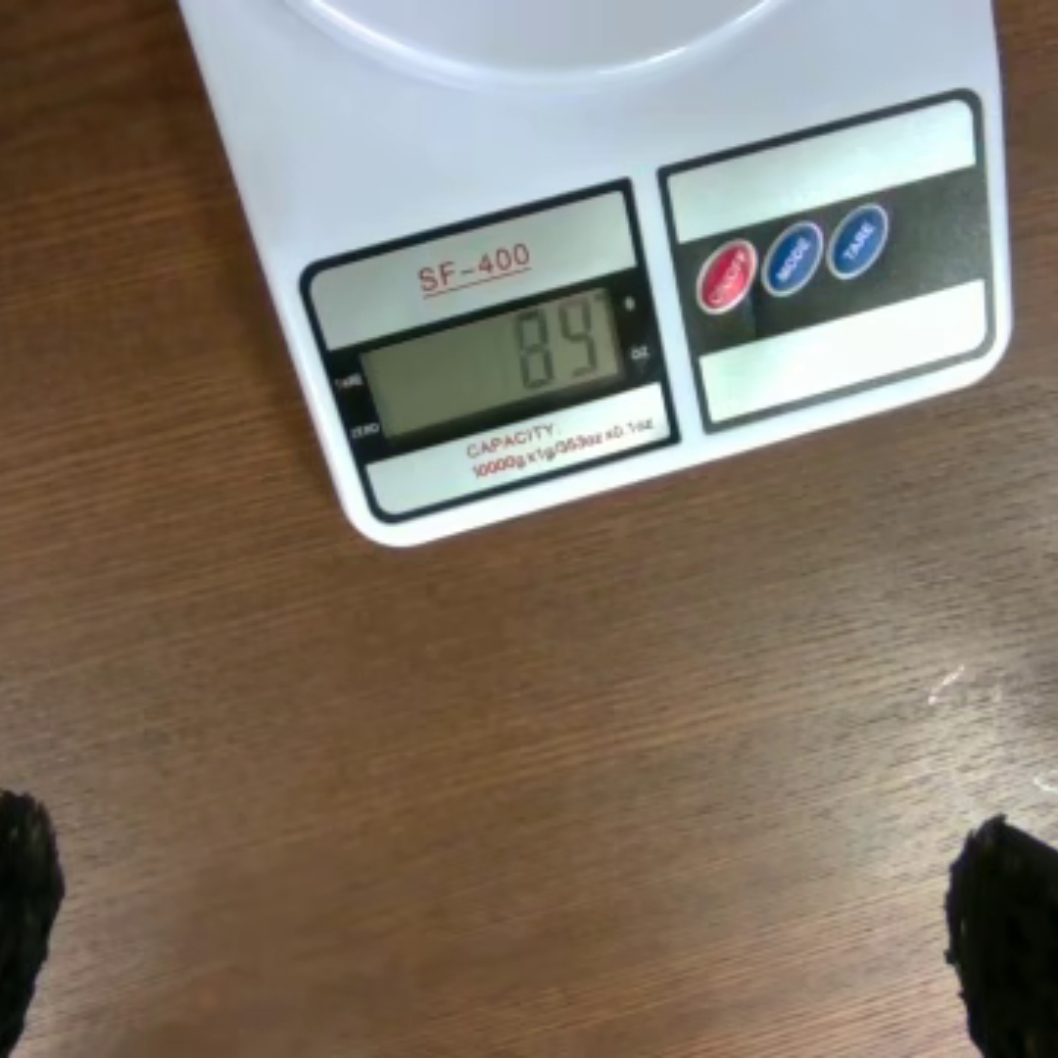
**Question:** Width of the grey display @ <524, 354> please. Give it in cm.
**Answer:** Approx. 1.7 centimetres.

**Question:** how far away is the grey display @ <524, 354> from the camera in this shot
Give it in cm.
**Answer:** Approx. 19.6 centimetres.

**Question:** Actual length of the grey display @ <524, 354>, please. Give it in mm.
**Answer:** Approx. 51 millimetres.

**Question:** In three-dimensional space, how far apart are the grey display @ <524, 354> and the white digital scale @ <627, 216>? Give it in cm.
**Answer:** Approx. 3.4 centimetres.

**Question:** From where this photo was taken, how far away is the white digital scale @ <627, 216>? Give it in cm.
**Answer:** Approx. 19.0 centimetres.

